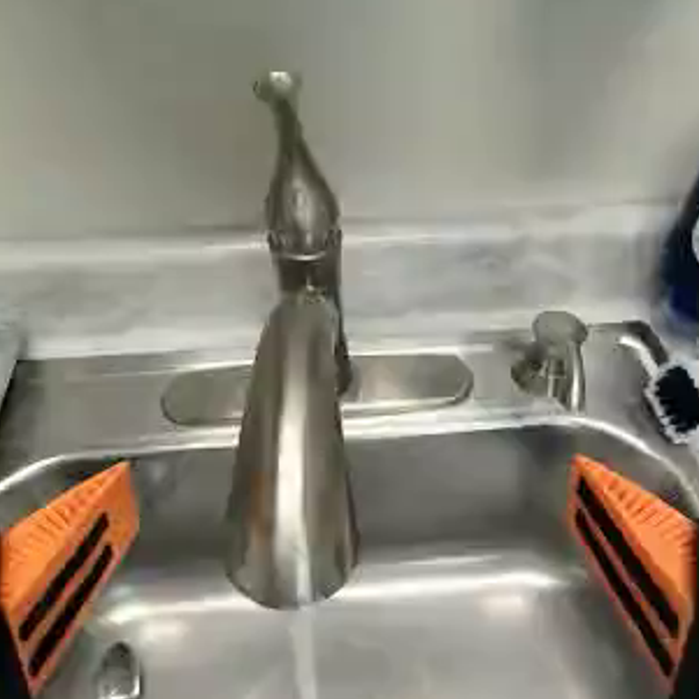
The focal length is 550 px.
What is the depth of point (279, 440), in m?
0.203
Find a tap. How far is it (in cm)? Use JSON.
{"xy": [291, 514], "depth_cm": 19.5}
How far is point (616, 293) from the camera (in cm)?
51.5
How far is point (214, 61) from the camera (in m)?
0.367
